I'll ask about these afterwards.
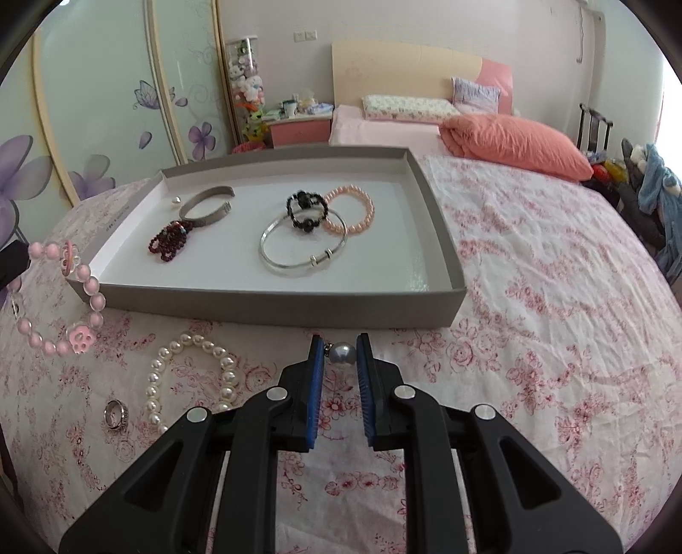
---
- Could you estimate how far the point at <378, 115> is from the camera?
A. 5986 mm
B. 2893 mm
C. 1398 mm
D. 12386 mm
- C
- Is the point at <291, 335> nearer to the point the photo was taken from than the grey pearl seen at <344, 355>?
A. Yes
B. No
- B
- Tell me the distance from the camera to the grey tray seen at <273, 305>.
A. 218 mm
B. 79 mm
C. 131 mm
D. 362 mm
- C
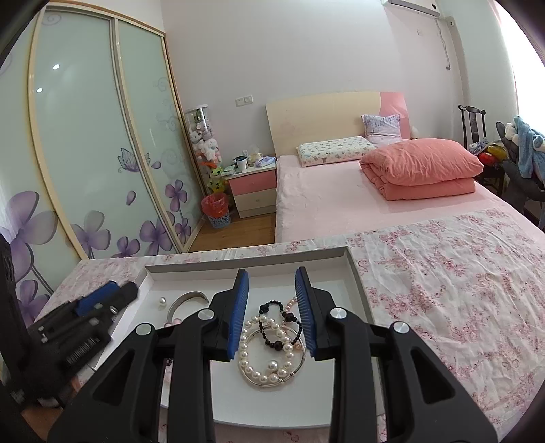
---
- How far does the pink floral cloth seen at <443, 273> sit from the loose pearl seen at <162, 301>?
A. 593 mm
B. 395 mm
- B
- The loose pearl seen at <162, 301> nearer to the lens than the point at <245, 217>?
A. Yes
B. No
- A
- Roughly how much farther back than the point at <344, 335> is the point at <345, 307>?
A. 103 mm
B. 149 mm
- B
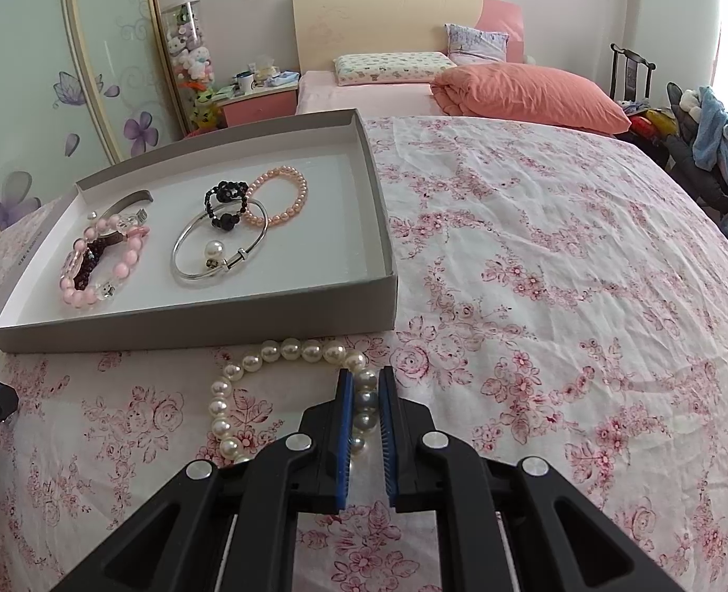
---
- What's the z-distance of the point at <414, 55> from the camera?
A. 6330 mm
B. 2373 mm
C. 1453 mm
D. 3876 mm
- C
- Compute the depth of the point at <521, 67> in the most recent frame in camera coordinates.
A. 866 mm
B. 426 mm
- A
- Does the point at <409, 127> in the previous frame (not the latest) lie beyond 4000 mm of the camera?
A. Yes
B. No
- B
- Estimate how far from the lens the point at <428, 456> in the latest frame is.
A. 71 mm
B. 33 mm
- A
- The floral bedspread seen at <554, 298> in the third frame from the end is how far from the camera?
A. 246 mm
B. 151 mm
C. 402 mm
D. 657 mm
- B
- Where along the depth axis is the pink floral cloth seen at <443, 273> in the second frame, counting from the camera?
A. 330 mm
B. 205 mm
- B
